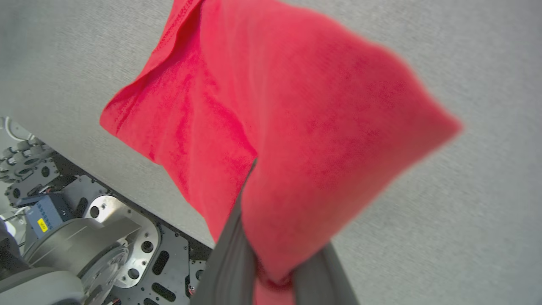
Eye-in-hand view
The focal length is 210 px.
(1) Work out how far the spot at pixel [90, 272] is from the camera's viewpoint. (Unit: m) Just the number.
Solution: 0.323
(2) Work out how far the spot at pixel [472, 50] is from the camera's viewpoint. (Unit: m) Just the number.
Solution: 0.177
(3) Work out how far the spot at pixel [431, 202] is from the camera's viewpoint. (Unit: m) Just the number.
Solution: 0.189
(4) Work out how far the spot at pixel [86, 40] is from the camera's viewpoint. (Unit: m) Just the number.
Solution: 0.201
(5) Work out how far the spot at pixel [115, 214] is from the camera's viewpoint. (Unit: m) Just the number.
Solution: 0.441
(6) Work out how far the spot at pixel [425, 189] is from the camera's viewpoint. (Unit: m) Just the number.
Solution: 0.188
